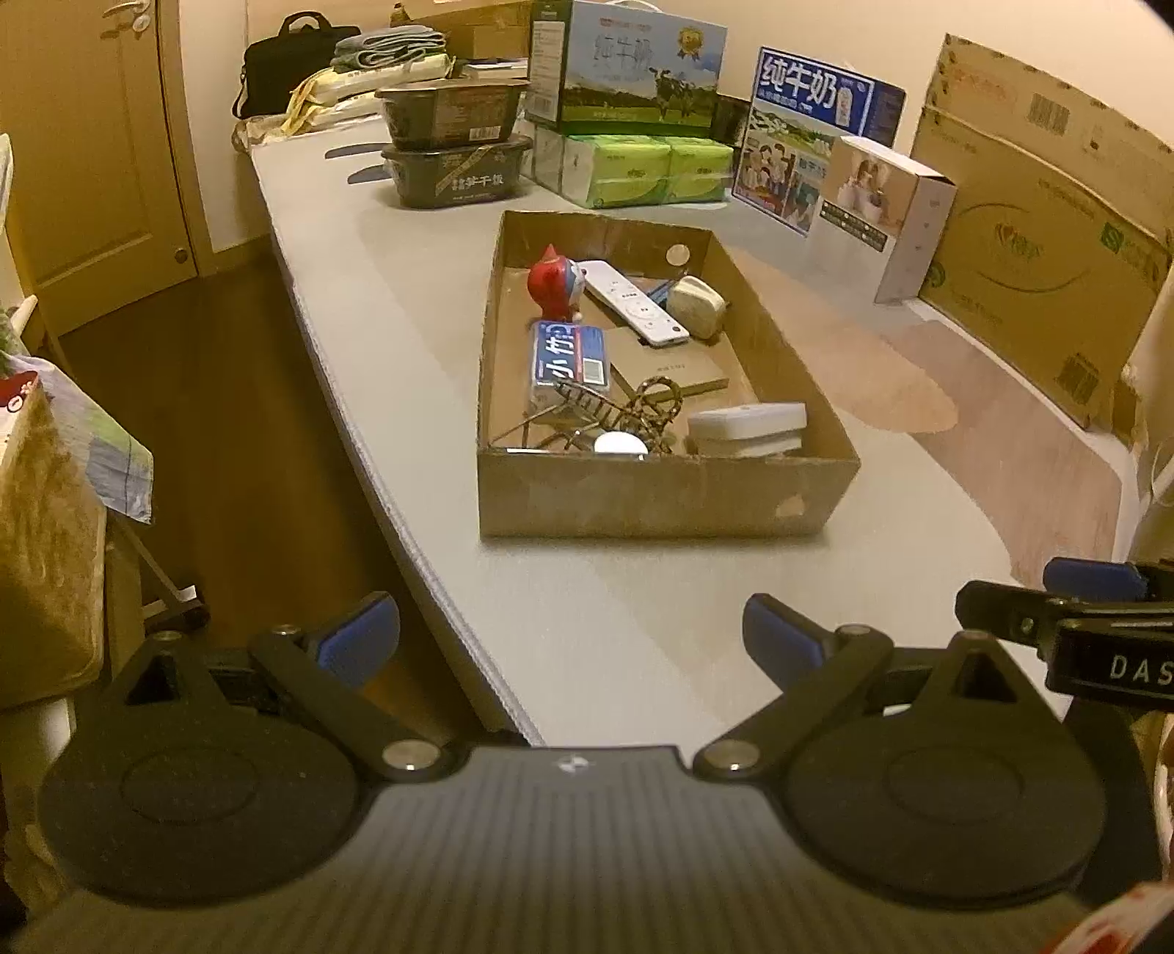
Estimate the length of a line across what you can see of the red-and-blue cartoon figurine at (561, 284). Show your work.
Actual span ≈ 4.3 cm
Edges: (527, 278), (582, 288)
Apparent span = √((582 − 527)² + (288 − 278)²) = 56 px
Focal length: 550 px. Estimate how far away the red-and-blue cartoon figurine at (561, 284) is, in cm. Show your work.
Distance = focal length × actual span ÷ apparent span = 550 × 4.3 ÷ 56 = 42.2 cm
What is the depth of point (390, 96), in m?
0.54
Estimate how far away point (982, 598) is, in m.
0.15
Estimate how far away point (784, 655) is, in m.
0.11
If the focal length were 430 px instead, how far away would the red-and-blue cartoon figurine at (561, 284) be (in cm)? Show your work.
Distance = focal length × actual span ÷ apparent span = 430 × 4.3 ÷ 56 = 33.0 cm
